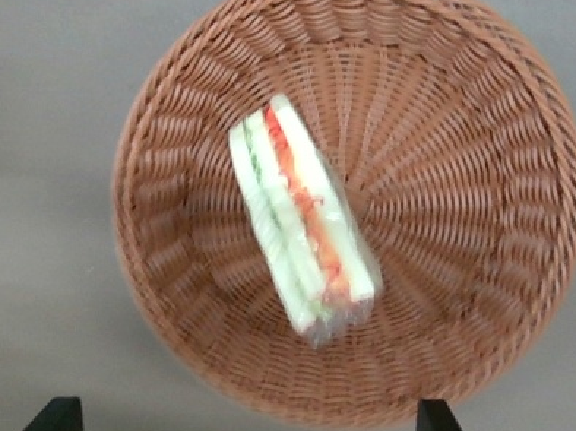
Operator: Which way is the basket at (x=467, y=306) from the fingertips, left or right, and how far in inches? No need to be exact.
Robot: 5 right
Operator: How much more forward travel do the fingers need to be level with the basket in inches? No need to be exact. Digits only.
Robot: 9
